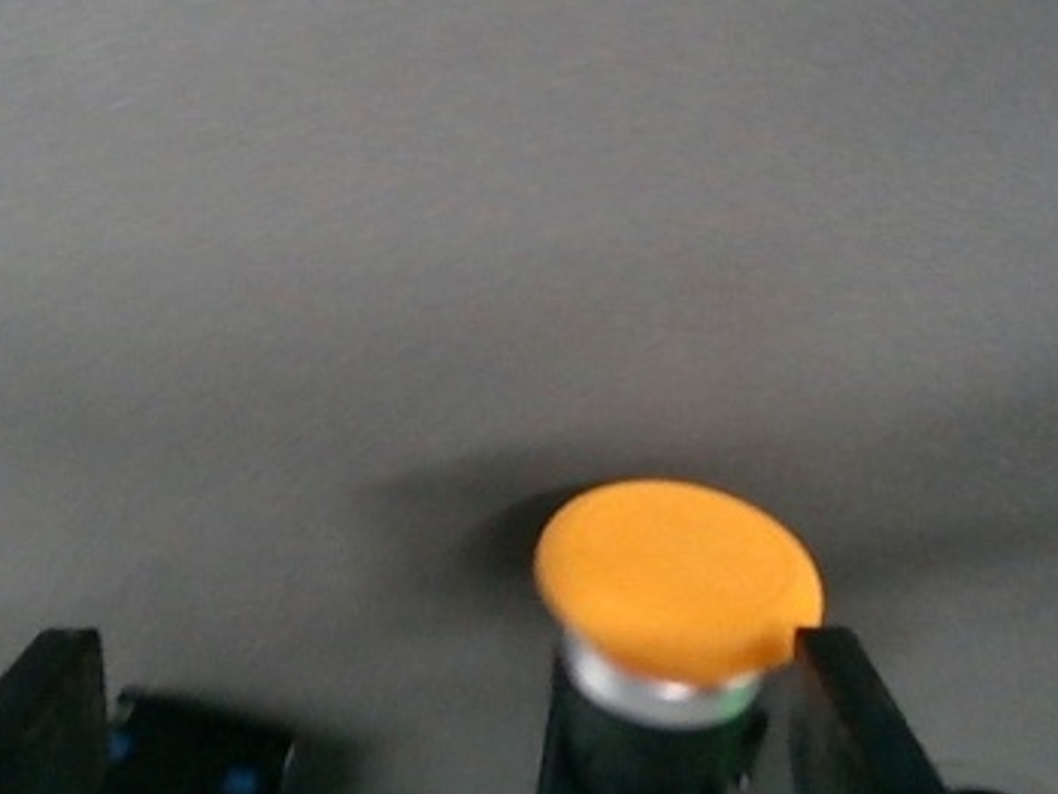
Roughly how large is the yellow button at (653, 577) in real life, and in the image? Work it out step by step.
Actual span: about 4.0 cm
Endpoints: (535, 561), (823, 602)
Apparent span = sqrt((823 - 535)^2 + (602 - 561)^2) = 291 px
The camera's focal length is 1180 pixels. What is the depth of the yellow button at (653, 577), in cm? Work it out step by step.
Depth = focal length * actual span / apparent span = 1180 * 4.0 / 291 = 16.2 cm
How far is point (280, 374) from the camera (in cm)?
19.2
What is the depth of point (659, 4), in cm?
17.0
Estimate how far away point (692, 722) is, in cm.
15.9
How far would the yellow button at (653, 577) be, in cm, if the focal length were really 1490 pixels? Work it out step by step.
Depth = focal length * actual span / apparent span = 1490 * 4.0 / 291 = 20.5 cm
